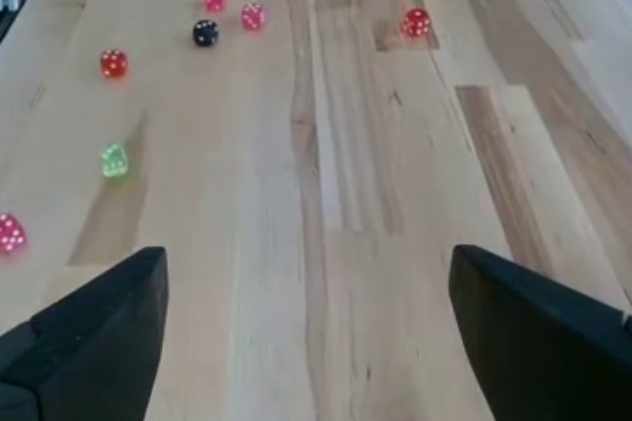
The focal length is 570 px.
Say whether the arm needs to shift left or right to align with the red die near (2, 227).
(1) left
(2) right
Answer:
(1) left
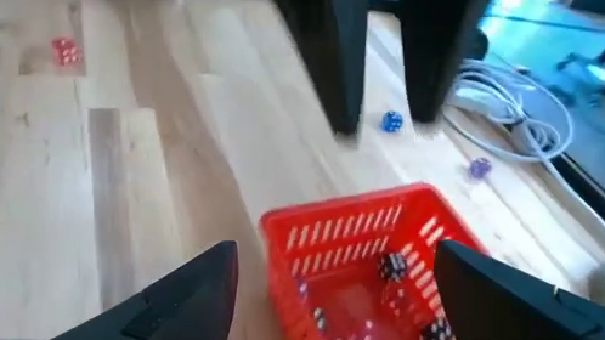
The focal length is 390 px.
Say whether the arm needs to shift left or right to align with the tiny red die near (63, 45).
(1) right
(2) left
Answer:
(2) left
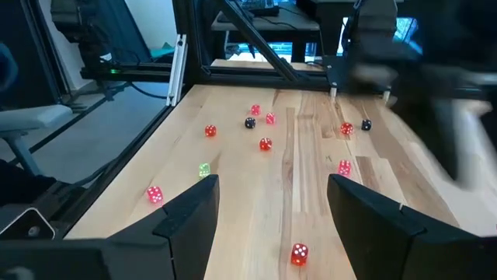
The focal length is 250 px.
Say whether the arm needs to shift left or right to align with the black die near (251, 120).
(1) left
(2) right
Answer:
(1) left
